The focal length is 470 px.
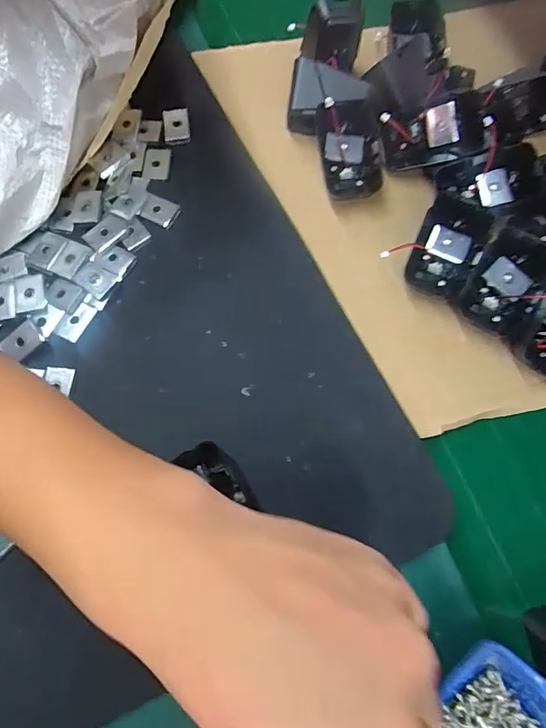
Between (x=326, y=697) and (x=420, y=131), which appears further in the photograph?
(x=420, y=131)

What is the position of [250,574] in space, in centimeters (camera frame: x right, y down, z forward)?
(-0.7, 6.6, 14.7)

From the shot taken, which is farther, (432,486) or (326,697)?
(432,486)

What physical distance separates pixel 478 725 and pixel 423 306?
238 millimetres

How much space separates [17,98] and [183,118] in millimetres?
123

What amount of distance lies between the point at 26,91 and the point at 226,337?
7.85 inches

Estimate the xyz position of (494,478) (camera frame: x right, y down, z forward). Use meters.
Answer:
(0.143, 0.074, 0.303)

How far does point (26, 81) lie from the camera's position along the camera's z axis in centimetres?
29.5

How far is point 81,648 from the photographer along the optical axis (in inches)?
10.60

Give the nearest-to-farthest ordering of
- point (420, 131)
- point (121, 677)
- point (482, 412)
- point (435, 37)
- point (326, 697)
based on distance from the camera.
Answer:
point (326, 697)
point (121, 677)
point (482, 412)
point (420, 131)
point (435, 37)

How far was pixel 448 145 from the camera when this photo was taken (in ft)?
1.164

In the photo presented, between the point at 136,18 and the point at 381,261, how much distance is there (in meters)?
0.227

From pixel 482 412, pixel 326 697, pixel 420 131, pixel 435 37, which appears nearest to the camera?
pixel 326 697

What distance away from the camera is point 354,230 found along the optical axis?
357 millimetres

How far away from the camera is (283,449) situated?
0.296 meters

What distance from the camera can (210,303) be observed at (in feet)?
1.062

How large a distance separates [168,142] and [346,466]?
282 mm

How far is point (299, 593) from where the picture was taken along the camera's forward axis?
146 mm

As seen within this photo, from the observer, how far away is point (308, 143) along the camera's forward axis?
37.6 cm

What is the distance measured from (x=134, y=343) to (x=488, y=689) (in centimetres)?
27.9

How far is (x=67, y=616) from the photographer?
0.903 ft

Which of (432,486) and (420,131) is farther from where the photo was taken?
(420,131)

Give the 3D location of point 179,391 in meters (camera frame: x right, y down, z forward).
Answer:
(-0.062, 0.018, 0.310)
